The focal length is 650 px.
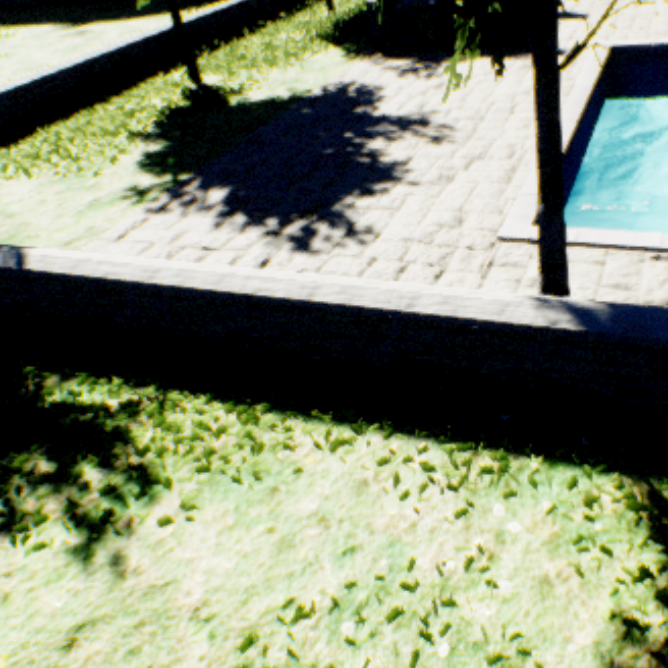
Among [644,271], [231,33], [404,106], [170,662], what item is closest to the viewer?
[170,662]

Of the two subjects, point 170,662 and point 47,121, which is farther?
point 47,121

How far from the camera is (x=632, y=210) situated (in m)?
11.6

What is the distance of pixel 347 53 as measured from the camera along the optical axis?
47.7 ft

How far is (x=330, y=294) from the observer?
16.5 ft

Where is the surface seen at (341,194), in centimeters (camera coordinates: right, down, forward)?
(14, -183, 841)

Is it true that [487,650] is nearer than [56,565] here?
Yes

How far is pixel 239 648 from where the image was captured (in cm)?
378

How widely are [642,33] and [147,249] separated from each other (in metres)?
10.7

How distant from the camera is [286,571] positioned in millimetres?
4154

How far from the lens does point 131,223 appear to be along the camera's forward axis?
885 cm

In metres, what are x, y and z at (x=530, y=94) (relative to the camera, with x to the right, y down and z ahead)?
(3.31, -4.03, 10.30)

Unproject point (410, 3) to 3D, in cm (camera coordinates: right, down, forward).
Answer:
(165, -704, 1329)

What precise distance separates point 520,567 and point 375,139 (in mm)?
7459

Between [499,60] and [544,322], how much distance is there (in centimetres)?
172

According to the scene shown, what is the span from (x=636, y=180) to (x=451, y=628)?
11635mm

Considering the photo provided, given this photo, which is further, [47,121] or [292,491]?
[47,121]

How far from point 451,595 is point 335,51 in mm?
13770

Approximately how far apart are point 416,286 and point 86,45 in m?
18.9

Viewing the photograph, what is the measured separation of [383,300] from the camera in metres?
4.82

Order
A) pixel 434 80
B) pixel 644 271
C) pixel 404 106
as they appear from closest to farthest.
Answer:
pixel 644 271
pixel 404 106
pixel 434 80

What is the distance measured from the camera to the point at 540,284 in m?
5.29

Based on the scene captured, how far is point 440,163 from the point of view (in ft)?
28.3
